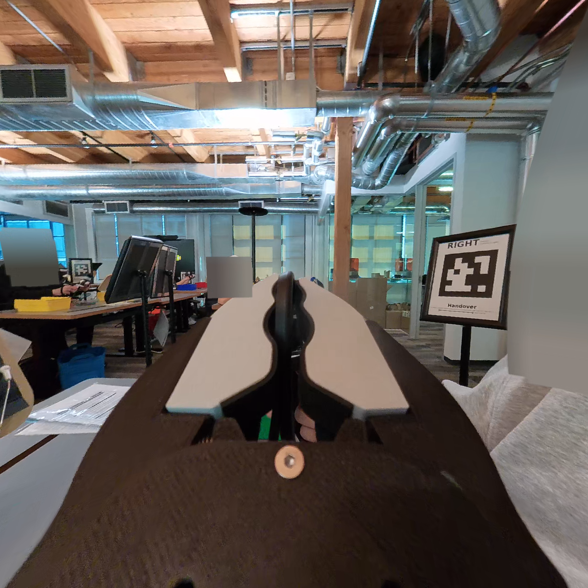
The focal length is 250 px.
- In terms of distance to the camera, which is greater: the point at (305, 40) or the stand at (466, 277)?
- The point at (305, 40)
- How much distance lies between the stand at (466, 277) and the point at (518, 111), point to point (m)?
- 2.47 m
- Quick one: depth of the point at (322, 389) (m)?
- 0.07 m
